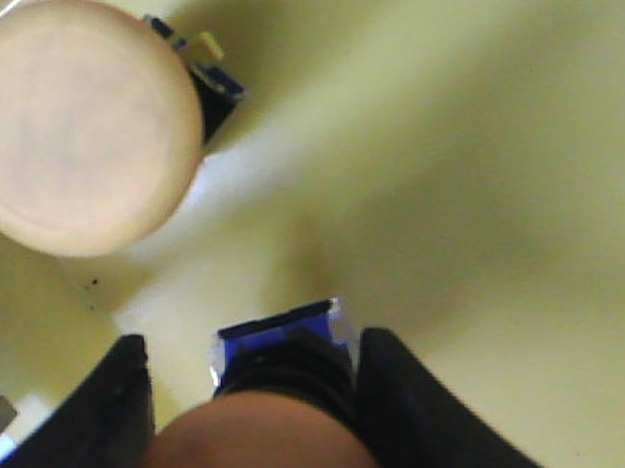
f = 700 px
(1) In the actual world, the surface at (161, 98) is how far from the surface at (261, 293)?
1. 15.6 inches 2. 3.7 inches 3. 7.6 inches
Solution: 2
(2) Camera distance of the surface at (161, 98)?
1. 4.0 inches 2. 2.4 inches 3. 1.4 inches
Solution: 1
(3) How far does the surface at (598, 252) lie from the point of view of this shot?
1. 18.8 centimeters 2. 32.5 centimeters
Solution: 1
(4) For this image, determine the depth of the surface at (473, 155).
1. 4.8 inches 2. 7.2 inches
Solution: 2
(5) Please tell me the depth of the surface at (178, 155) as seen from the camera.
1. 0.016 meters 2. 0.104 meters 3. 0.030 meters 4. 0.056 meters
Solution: 2
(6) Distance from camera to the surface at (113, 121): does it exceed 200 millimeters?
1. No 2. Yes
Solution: 1
